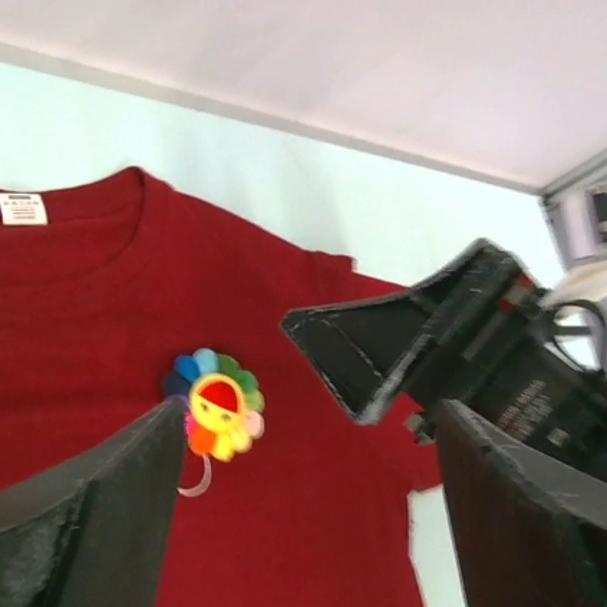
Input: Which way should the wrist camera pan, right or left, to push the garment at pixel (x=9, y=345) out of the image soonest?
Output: right
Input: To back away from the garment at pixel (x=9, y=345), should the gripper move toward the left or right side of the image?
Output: right
